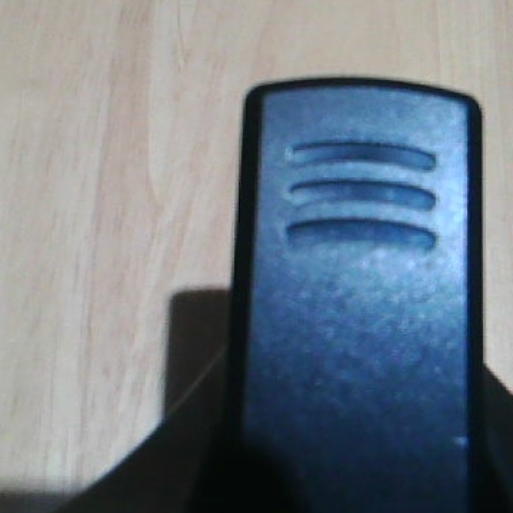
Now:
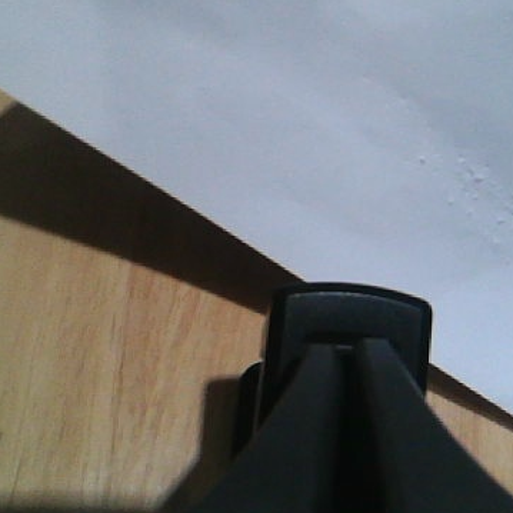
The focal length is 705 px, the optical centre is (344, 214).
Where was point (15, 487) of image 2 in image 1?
out of view
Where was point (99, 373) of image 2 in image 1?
[61, 327]
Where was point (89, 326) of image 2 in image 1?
[45, 269]
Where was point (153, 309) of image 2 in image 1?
[128, 246]
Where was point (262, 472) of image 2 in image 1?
on the gripper
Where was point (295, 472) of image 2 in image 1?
on the gripper
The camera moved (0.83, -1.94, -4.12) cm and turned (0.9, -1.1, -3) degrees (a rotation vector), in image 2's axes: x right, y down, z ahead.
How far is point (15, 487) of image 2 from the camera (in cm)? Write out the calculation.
Same point in image 1: out of view, so can't triangulate
Depth ~ 16.8 cm
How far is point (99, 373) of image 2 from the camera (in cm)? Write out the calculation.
Same point in image 1: (61, 327)
Lens distortion: small
Without the rotation = (61, 327) rotated by (-0.9, 1.1, 3) degrees = (70, 323)
Parallax in y = 323 - 373 = -50 px
Pixels from centre = 323 - 214 = 109 px
Depth = (focal length * move down - pixels from centre * move ahead) / parallax = (705 * (-1.94) - 109 * (-4.12)) / (-50) = (-1367.7 - (-449.08)) / (-50) = -918.62 / (-50) = 18.4 cm
